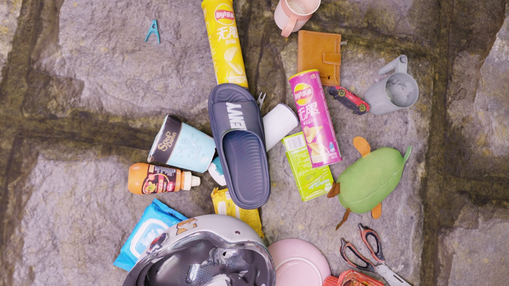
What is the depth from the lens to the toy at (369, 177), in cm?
83.5
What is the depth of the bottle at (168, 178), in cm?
77.6
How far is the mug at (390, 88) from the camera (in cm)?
86.5
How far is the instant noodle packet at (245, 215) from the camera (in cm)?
80.3
